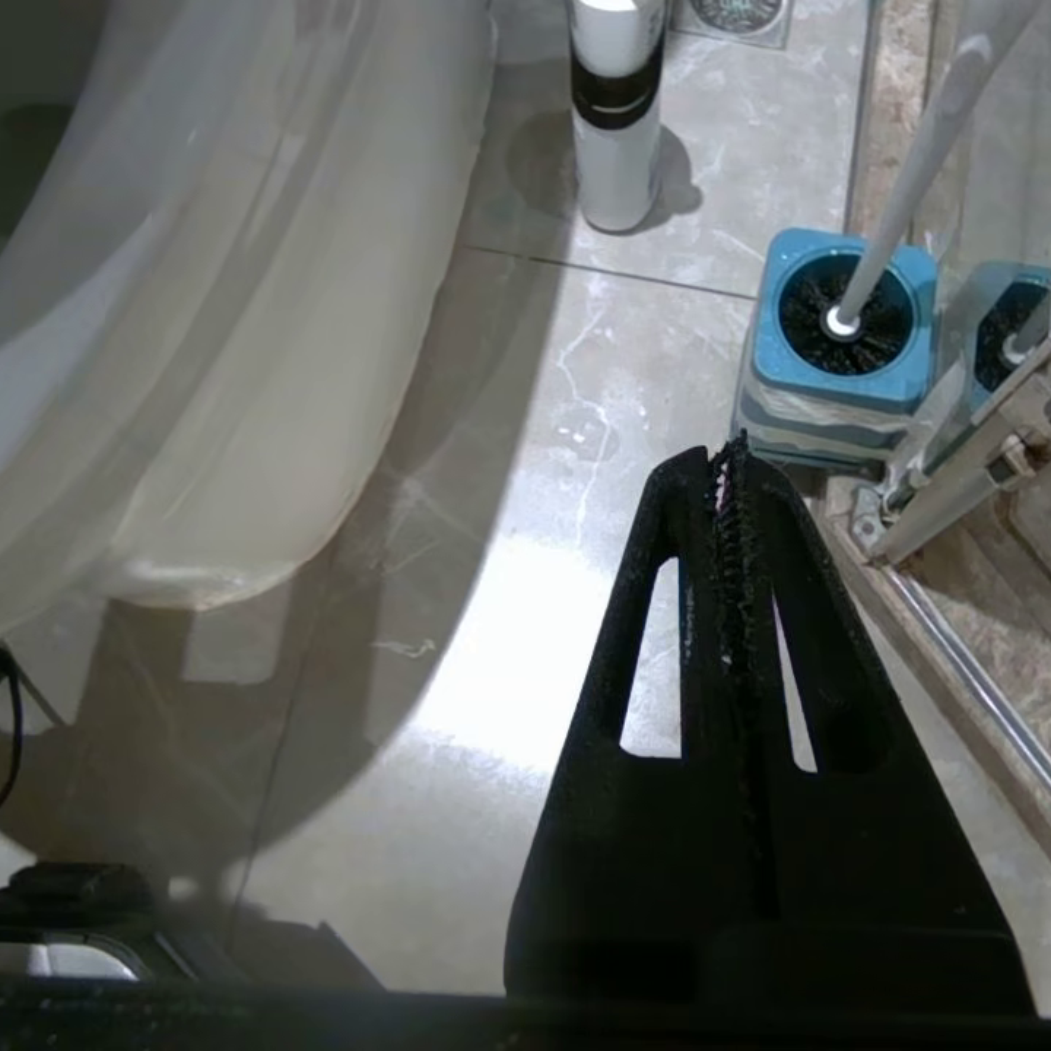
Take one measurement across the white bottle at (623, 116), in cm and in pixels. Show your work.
Actual size ≈ 5.4 cm
Endpoints: (574, 116), (659, 116)
Size in pixels = 659 − 574 = 85 px
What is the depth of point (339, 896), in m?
0.616
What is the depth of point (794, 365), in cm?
52.1
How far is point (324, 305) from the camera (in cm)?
52.1
